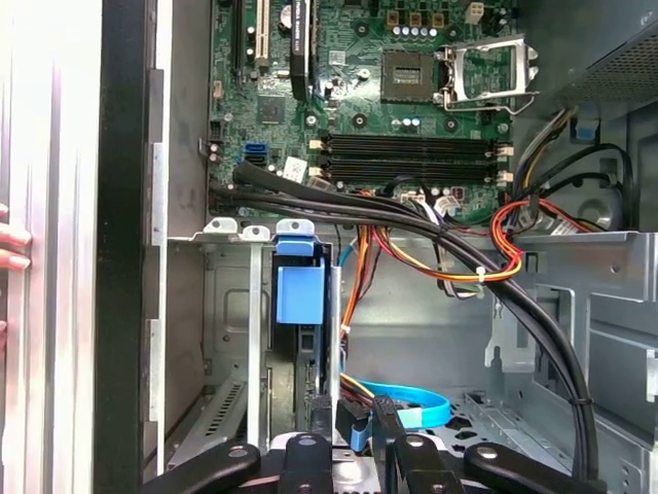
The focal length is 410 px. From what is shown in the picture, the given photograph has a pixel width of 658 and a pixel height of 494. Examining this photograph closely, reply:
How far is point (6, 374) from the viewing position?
0.34 metres

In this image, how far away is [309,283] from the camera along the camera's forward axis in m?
0.19

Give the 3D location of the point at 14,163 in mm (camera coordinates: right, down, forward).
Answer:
(-263, -74, 336)

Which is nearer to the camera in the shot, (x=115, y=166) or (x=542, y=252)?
(x=115, y=166)

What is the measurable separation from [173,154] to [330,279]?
0.13 metres

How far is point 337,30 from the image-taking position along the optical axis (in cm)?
32.9

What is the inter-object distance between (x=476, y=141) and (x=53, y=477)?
1.478 ft

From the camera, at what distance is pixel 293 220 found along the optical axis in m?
0.19

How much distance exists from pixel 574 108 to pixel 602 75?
60 millimetres

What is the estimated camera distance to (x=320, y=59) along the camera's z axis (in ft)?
1.08

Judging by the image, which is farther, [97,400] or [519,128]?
[519,128]

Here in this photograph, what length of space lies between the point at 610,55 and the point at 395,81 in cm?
14.7

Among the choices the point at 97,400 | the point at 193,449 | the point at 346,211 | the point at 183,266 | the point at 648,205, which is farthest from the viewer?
the point at 648,205

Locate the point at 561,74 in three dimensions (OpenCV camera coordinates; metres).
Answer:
(0.161, -0.122, 0.277)

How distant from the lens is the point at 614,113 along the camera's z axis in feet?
1.08

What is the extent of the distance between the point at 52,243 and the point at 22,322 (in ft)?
0.23

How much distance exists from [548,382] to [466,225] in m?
0.13

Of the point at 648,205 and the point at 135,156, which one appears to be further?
the point at 648,205

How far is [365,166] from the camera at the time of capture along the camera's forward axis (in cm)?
32.2

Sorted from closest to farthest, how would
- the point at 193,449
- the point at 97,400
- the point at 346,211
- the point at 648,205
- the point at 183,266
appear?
the point at 97,400 < the point at 193,449 < the point at 346,211 < the point at 183,266 < the point at 648,205

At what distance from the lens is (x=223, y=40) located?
0.32 m

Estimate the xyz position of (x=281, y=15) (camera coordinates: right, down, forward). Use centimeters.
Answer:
(-3.8, -18.6, 32.0)

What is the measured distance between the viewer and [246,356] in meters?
0.34
